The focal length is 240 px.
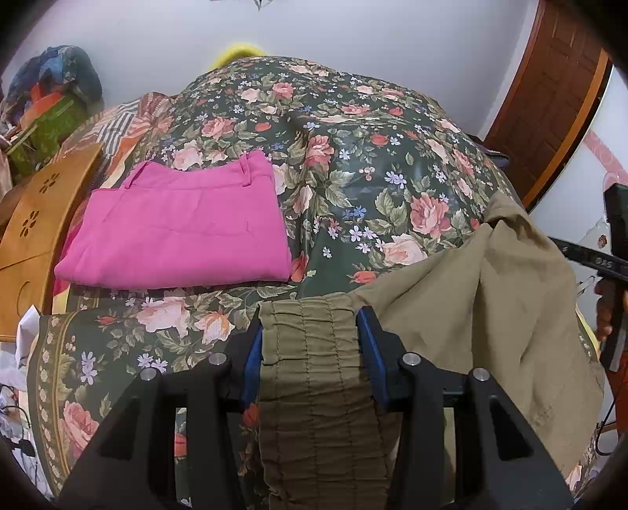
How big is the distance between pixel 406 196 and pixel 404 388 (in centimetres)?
23.6

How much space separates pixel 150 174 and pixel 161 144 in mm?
168

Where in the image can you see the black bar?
(589,257)

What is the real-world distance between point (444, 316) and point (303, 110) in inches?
15.91

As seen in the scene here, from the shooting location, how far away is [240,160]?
0.25 m

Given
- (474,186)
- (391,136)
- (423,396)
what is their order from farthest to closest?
(474,186), (391,136), (423,396)

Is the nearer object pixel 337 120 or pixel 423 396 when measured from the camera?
pixel 423 396

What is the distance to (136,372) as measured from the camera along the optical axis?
0.388 feet

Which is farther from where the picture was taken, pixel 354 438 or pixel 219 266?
pixel 219 266

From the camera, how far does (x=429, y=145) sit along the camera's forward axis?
0.982 ft

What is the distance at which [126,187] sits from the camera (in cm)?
21.3

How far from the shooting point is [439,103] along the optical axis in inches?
57.32

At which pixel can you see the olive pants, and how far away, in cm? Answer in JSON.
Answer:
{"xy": [510, 314], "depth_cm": 13.2}

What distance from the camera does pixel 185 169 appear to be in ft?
1.05

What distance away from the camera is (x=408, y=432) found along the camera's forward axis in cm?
4.8

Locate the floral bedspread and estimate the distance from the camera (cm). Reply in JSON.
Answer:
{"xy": [353, 157], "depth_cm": 27.3}

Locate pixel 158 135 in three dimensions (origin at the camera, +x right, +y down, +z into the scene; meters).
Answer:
(-0.312, -0.234, 0.362)

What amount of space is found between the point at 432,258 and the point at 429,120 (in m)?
0.38

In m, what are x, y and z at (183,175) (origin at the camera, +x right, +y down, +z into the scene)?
(-0.159, -0.094, 0.249)

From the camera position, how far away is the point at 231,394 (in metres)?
0.06
